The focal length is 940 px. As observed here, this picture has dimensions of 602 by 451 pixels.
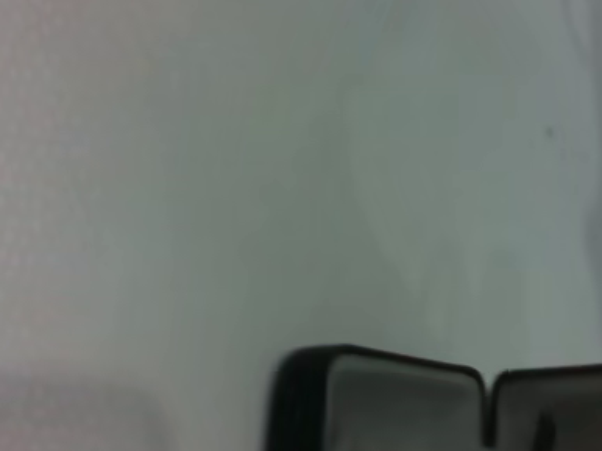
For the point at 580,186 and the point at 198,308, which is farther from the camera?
the point at 580,186

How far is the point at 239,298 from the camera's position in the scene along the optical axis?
18.7 centimetres

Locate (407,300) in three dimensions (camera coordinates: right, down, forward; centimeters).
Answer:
(2.6, 1.8, 23.0)

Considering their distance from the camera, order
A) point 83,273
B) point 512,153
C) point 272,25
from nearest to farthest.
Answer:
point 83,273 → point 272,25 → point 512,153

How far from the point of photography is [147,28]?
175 mm

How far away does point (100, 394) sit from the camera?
161mm

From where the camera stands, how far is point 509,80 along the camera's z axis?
0.276 meters

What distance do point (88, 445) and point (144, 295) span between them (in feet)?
0.089

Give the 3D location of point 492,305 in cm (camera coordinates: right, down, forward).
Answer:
(5.4, 2.2, 26.1)

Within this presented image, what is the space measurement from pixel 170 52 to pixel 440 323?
0.104 m

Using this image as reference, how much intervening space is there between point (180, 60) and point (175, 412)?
65 mm

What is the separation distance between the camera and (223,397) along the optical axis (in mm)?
182

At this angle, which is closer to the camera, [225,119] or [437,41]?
[225,119]

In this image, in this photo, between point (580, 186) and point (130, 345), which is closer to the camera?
point (130, 345)

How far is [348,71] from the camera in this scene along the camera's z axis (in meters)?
0.218

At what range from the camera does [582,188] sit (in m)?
0.310

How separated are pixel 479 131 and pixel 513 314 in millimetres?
54

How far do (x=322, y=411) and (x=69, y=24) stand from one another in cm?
8.6

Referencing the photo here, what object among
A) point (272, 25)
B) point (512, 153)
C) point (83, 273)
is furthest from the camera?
point (512, 153)

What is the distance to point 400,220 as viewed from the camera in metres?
0.230

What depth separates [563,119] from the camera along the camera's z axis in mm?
302

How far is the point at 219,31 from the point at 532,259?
0.443 ft

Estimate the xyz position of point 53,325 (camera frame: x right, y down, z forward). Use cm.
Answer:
(-4.0, 1.6, 15.6)
